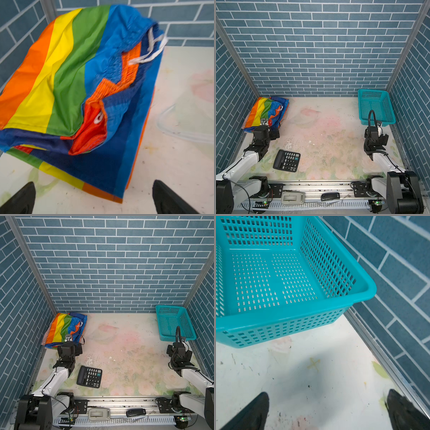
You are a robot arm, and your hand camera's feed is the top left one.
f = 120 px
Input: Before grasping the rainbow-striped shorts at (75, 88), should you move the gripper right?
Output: nope
